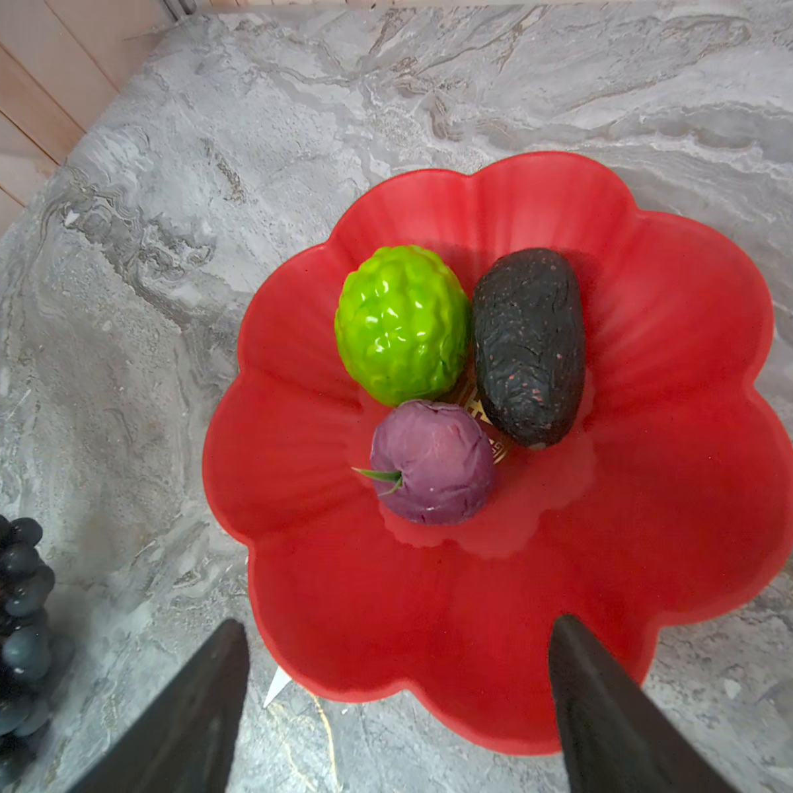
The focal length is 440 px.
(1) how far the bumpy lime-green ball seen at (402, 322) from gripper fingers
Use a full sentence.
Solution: Right now, the bumpy lime-green ball seen at (402, 322) is 13.3 cm from the gripper tips.
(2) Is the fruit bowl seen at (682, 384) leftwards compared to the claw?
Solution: no
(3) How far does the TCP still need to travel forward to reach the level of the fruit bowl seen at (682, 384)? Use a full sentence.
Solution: Counting only the direction the gripper points, the fruit bowl seen at (682, 384) is ahead of the jaw tips by 10.5 cm.
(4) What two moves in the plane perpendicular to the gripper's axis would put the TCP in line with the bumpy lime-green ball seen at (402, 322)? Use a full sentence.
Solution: The in-plane displacement from the gripper axis to the bumpy lime-green ball seen at (402, 322) amounts to 0.6 cm right and 2.2 cm up.
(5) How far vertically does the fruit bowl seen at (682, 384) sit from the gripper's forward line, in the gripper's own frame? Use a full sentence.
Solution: Measured in the wrist cam image, the fruit bowl seen at (682, 384)'s vertical distance from the end effector's aim line is 0.5 cm up.
